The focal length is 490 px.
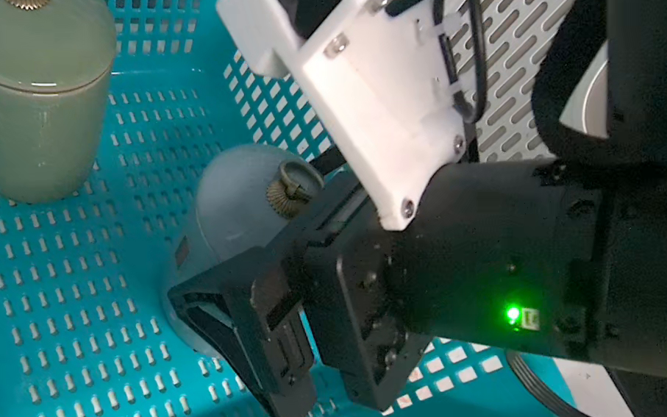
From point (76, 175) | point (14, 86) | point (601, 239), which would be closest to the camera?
point (601, 239)

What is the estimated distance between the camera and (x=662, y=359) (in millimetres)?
122

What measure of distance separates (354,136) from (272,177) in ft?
0.270

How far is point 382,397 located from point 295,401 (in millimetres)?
26

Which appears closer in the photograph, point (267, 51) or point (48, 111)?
point (267, 51)

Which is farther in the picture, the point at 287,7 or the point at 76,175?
the point at 76,175

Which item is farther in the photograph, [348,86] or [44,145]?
[44,145]

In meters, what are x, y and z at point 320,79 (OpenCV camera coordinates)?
(-0.005, -0.030, 0.140)

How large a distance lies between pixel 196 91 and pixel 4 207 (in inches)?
6.37

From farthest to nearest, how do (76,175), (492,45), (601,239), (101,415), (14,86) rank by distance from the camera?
(492,45) > (76,175) > (101,415) > (14,86) > (601,239)

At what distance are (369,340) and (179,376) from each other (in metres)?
0.155

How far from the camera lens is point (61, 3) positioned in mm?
223

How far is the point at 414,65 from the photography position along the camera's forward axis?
6.41 inches

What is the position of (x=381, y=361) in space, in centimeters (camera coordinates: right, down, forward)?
(1.3, 4.3, 14.7)

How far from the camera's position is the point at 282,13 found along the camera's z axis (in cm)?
13.9

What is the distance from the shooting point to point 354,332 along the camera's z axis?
0.465 ft

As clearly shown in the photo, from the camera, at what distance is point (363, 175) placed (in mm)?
148

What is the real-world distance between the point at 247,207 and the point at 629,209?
0.130 metres

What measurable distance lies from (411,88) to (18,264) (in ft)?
0.703

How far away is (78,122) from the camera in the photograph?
23.1cm

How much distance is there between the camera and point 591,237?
0.129 meters

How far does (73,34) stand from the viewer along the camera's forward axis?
0.724 ft

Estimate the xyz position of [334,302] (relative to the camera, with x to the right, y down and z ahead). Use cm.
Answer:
(0.0, 2.6, 14.3)
